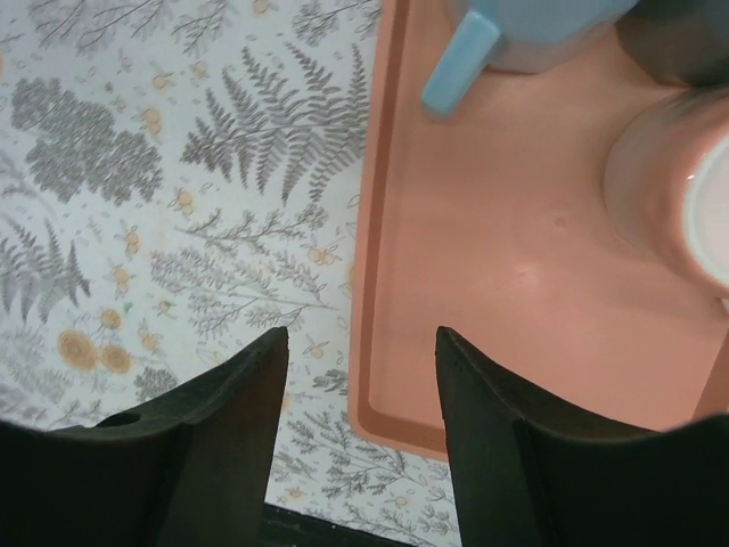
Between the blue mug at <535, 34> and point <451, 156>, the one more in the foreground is the blue mug at <535, 34>.
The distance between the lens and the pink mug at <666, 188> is 167 millimeters.
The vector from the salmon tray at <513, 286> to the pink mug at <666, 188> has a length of 119 millimeters.
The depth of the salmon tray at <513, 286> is 278 millimeters.
